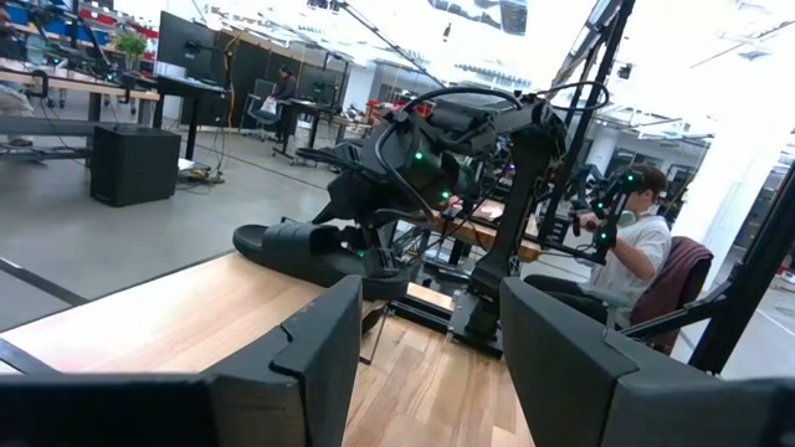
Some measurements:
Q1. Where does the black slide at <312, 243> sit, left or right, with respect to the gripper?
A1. left

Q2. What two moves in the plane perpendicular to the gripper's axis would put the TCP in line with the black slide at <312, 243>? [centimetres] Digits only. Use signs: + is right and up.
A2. -12.1, -13.7

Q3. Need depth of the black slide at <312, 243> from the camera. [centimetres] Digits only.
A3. 50.5

